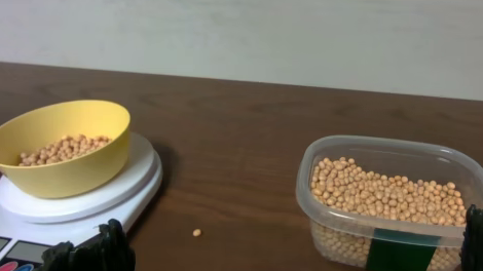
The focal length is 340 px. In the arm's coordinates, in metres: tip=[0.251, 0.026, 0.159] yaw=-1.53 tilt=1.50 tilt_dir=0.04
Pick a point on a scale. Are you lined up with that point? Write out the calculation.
Scale: at (16, 223)
Where the gripper would land if lowered vertically: below the picture
Gap right in the picture ≈ -0.235 m
Gap up in the picture ≈ 0.150 m
Picture right, in the arm's axes = (cos(yaw), sin(yaw)) = (cos(-1.53), sin(-1.53)) = (0.041, -0.999)
Picture up, in the arm's axes = (-sin(yaw), cos(yaw)) = (0.999, 0.041)
Move = gap right * picture right + gap up * picture up = -0.235 * (0.041, -0.999) + 0.150 * (0.999, 0.041) = (0.140, 0.241) m
New position = tip + move = (0.251, 0.026) + (0.140, 0.241) = (0.391, 0.267) m
Distance to move = sqrt(0.140^2 + 0.241^2) = 0.279 m
Lined up (within 0.02 m)? 0.279 >= 0.02, so no
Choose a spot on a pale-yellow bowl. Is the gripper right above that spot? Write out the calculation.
Pale-yellow bowl: at (91, 118)
Where the gripper would land if lowered vertically: below the picture
Gap right in the picture ≈ -0.210 m
Gap up in the picture ≈ 0.254 m
Picture right, in the arm's axes = (cos(yaw), sin(yaw)) = (cos(-1.53), sin(-1.53)) = (0.041, -0.999)
Picture up, in the arm's axes = (-sin(yaw), cos(yaw)) = (0.999, 0.041)
Move = gap right * picture right + gap up * picture up = -0.210 * (0.041, -0.999) + 0.254 * (0.999, 0.041) = (0.245, 0.220) m
New position = tip + move = (0.251, 0.026) + (0.245, 0.220) = (0.496, 0.246) m
Distance to move = sqrt(0.245^2 + 0.220^2) = 0.329 m
Lined up (within 0.02 m)? 0.329 >= 0.02, so no
